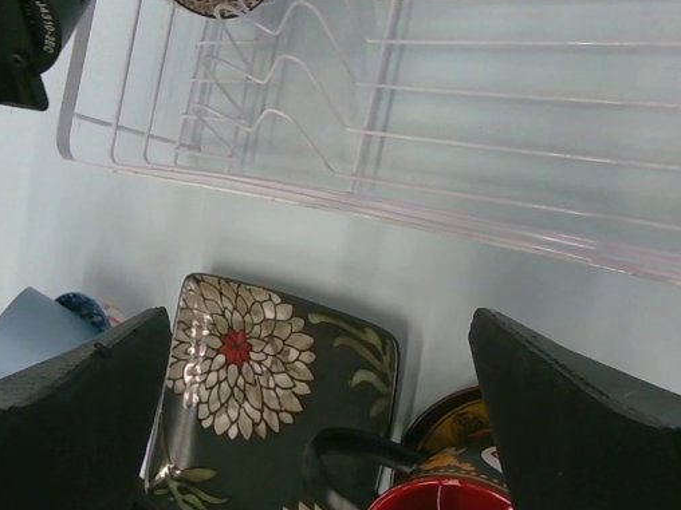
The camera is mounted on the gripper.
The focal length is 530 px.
Let me know the depth of the point at column 50, row 425. A rough figure will do. -> Approximately 0.08 m.
Are the camera and the point at column 196, row 473 separated by more than 1 m? Return a boolean. -> false
Quick check: how far is the point at column 50, row 425 from the point at column 204, row 370? A rough figure will do. -> It comes to 0.34 m.
